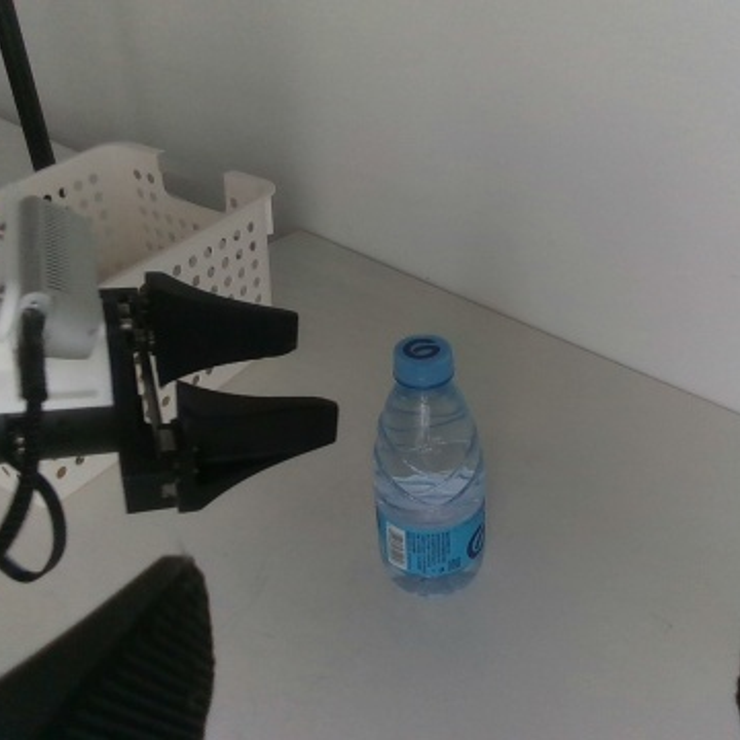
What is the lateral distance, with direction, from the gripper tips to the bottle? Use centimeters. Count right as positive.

-0.6

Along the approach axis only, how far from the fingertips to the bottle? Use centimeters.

34.9

